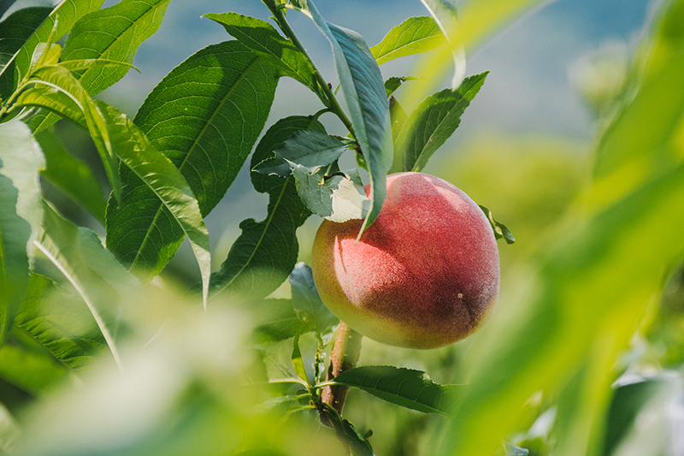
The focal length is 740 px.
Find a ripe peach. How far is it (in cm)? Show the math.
Pixel: (410, 265)
Edges: (316, 286), (496, 248)
Span in pixels = sqrt((496 - 316)^2 + (286 - 248)^2) = 184 px
Actual span ≈ 7.1 cm
Depth = focal length * actual span / span in pixels = 740 * 7.1 / 184 = 28.6 cm
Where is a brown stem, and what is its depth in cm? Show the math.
Pixel: (339, 365)
Edges: (327, 425), (350, 328)
Span in pixels = sqrt((350 - 327)^2 + (425 - 328)^2) = 100 px
Actual span ≈ 4.4 cm
Depth = focal length * actual span / span in pixels = 740 * 4.4 / 100 = 32.6 cm
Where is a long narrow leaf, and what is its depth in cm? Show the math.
Pixel: (194, 144)
Edges: (126, 263), (247, 50)
Span in pixels = sqrt((247 - 126)^2 + (263 - 50)^2) = 245 px
Actual span ≈ 10.2 cm
Depth = focal length * actual span / span in pixels = 740 * 10.2 / 245 = 30.8 cm
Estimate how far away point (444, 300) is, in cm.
28.1
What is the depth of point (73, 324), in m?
0.257
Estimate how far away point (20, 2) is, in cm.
27.8
